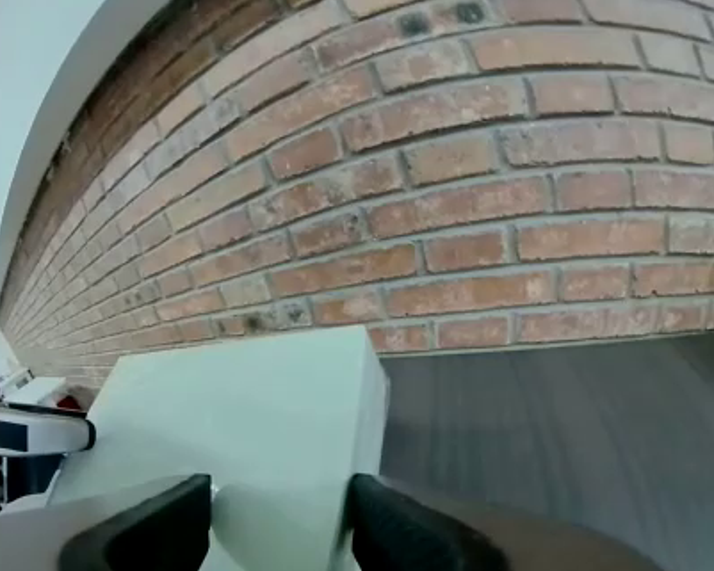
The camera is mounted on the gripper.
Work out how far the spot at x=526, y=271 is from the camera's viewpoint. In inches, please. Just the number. 14.0
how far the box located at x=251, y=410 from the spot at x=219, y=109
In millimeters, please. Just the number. 461
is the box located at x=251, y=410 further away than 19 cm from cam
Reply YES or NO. NO
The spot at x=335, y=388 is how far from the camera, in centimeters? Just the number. 10.2
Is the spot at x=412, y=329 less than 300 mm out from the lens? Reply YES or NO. NO
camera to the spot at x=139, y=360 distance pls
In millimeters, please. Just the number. 128
